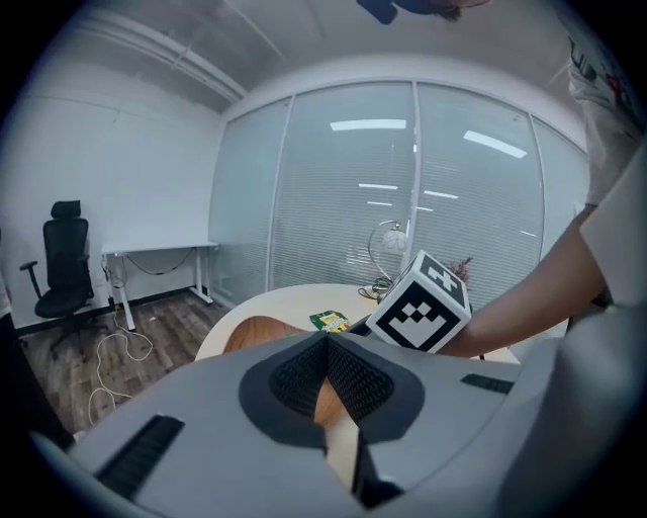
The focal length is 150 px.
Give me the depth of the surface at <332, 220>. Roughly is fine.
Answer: About 1.06 meters.
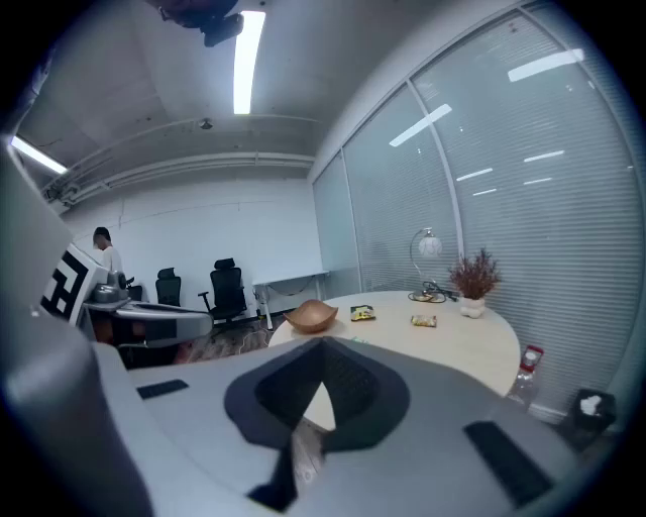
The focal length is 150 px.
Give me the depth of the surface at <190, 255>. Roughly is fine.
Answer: About 2.00 meters.
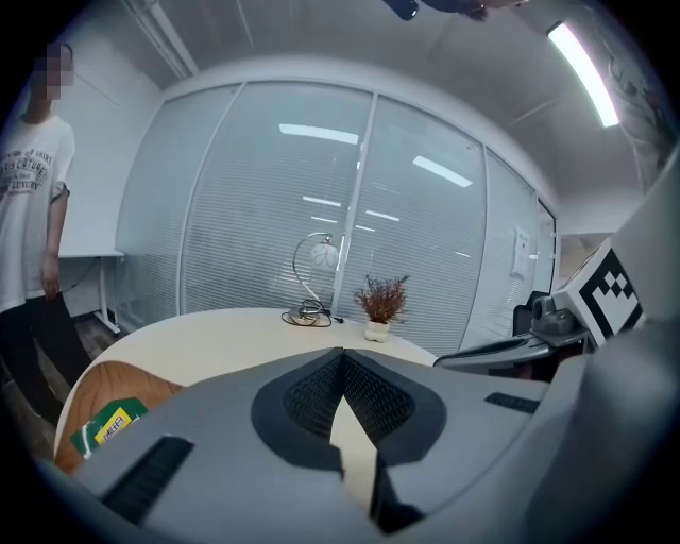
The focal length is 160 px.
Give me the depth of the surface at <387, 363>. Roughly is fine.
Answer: About 0.09 meters.
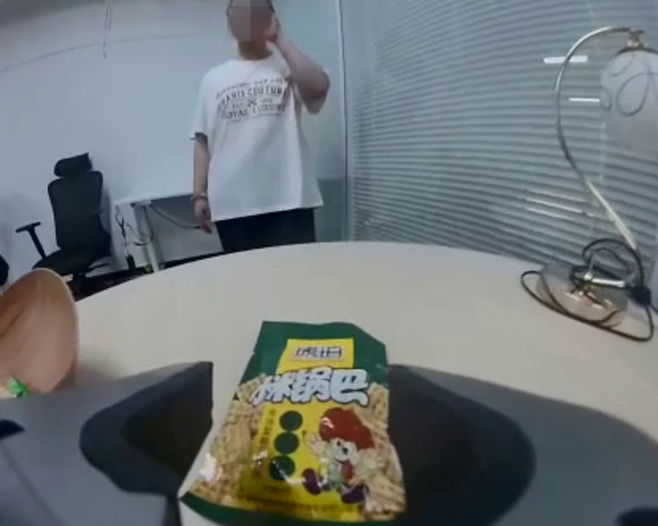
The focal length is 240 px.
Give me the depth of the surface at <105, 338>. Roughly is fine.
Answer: About 0.19 meters.
